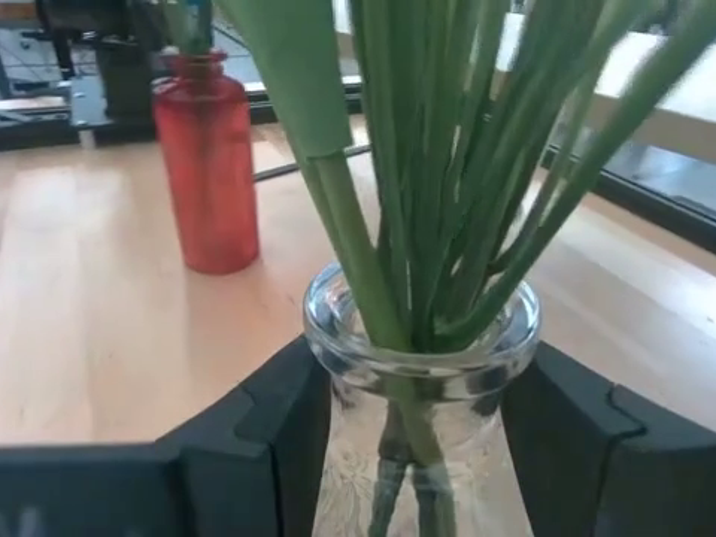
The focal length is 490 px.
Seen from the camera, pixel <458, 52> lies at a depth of 7 centimeters.
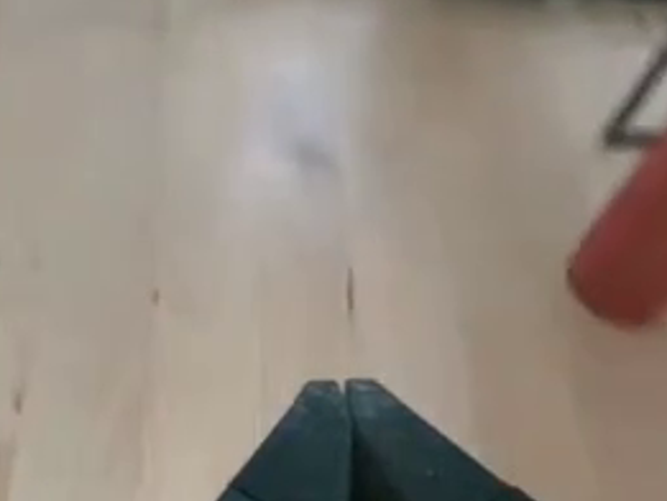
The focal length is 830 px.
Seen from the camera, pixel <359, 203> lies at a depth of 42 centimeters.
